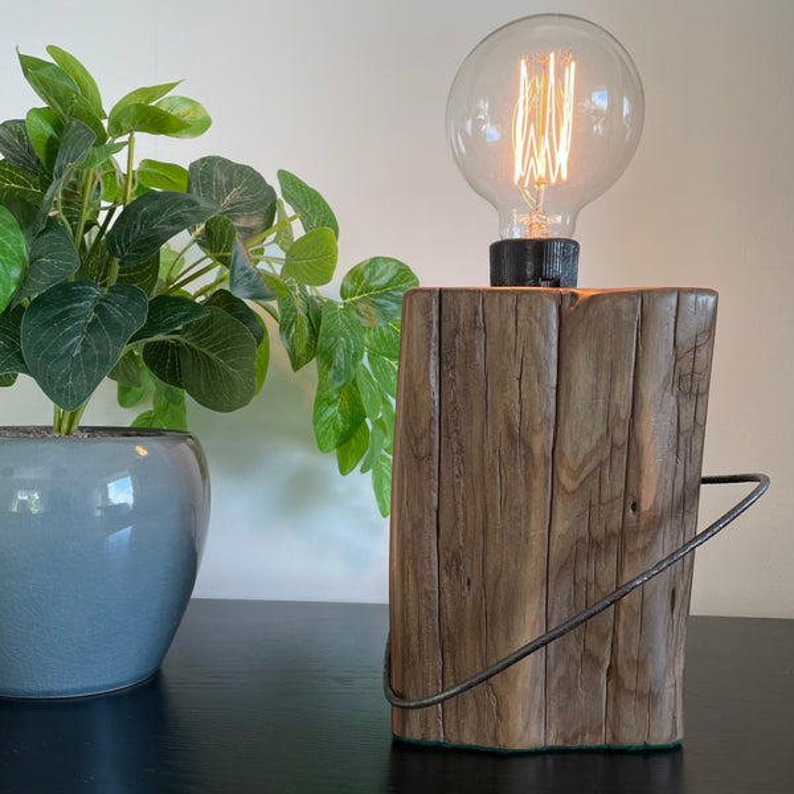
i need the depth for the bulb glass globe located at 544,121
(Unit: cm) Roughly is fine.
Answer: Roughly 65 cm from the viewpoint.
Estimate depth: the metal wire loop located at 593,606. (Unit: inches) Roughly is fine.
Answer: About 23 in from the camera.
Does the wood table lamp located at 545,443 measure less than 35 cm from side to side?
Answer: yes
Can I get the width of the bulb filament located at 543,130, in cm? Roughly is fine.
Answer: My estimate is 3 cm.
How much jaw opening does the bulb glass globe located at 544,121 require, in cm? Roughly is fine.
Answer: Around 10 cm, I'd say.
